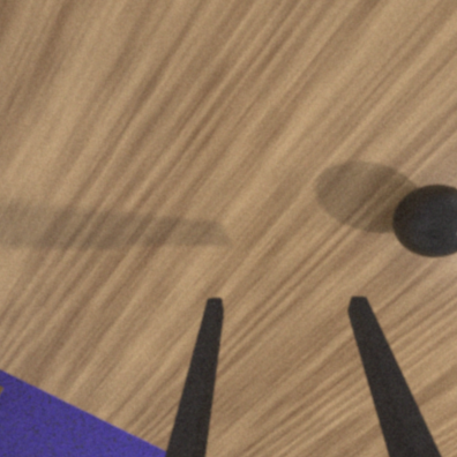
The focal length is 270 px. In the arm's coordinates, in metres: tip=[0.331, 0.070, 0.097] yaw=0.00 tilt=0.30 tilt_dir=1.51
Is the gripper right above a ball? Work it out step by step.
Ball: pixel (435, 220)
Spot straight below the gripper: (278, 262)
Offset right in the picture ≈ 0.073 m
Offset up in the picture ≈ 0.037 m
Picture right, in the arm's axes = (cos(yaw), sin(yaw)) = (cos(0.00), sin(0.00)) = (1.000, 0.000)
Picture up, in the arm's axes = (-sin(yaw), cos(yaw)) = (0.000, 1.000)
Move = offset right × picture right + offset up × picture up = 0.073 × (1.000, 0.000) + 0.037 × (0.000, 1.000) = (0.073, 0.037) m
New position = tip + move = (0.331, 0.070) + (0.073, 0.037) = (0.404, 0.107) m
Length of the move = √(0.073² + 0.037²) = 0.082 m
Lined up (within 0.02 m)? 0.082 ≥ 0.02, so no
